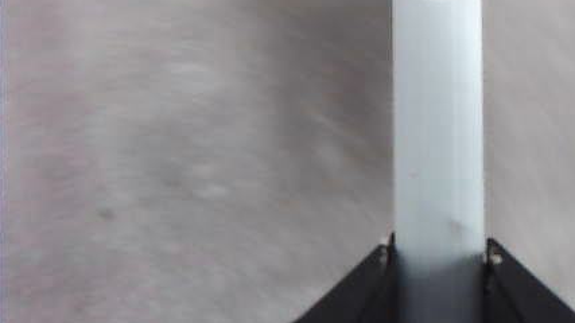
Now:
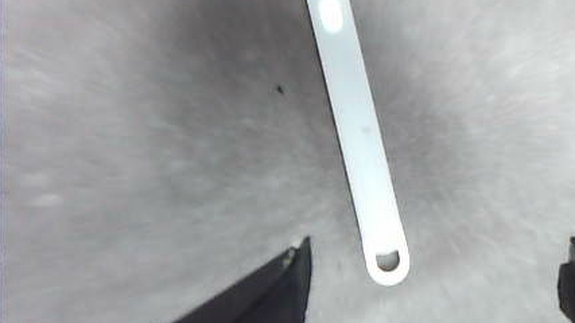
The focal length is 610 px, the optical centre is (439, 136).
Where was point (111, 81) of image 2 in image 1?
[266, 71]
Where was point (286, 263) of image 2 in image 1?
on the gripper
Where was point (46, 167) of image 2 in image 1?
[209, 156]
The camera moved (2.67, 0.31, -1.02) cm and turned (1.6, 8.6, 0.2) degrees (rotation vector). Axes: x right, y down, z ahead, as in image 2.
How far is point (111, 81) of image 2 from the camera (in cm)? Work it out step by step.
Same point in image 1: (266, 71)
Lens distortion: small
Corrected for the turn = (266, 71) rotated by (-1.6, -8.6, -0.2) degrees = (162, 86)
Shift in x = 162 − 111 = 51 px
Pixels from centre = 162 − 439 = -277 px
Depth = (focal length × move right − pixels from centre × move ahead) / shift = (610 × 2.67 − (-277) × (-1.02)) / 51 = (1628.7 − 282.54) / 51 = 1346.16 / 51 = 26.4 cm
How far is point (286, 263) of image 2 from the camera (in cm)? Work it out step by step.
Same point in image 1: it moves with the camera, so can't triangulate
Depth by eye ≈ 11.7 cm
